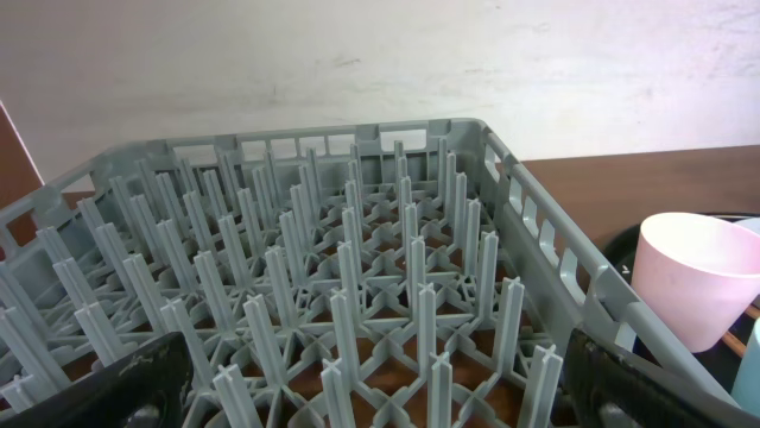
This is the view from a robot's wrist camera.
How far ahead of the fingertips, along the approach axis, is the pink cup located at column 695, row 281?
About 13.2cm.
Relative to the hand, does the pink cup located at column 695, row 281 fall on the left or right?
Right.
